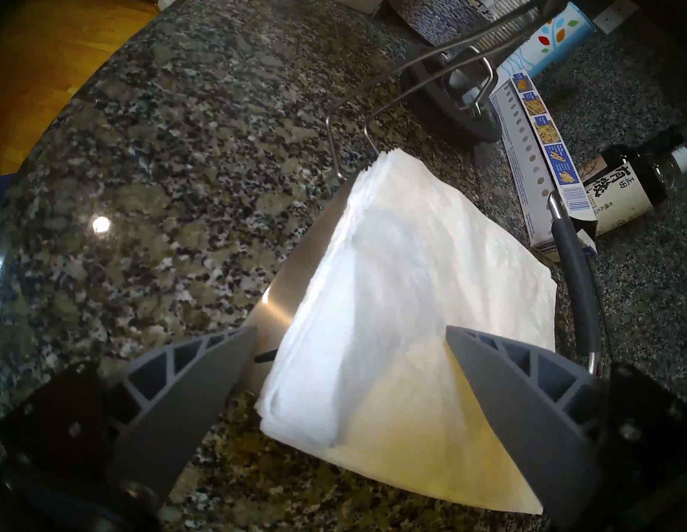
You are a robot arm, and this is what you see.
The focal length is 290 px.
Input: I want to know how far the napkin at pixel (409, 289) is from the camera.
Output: Estimated at 12.9cm.
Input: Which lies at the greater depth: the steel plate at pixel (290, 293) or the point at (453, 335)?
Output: Probably the steel plate at pixel (290, 293).
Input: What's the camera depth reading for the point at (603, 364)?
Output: Approximately 31.8cm.
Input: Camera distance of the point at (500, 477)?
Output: That's 11.2cm.
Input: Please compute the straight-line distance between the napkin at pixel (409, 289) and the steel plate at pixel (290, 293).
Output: Best guess: 5.7cm.
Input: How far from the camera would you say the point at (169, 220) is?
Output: About 13.8cm.
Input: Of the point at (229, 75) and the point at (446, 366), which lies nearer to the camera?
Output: That would be the point at (446, 366).
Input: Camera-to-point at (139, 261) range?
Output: About 12.5cm.
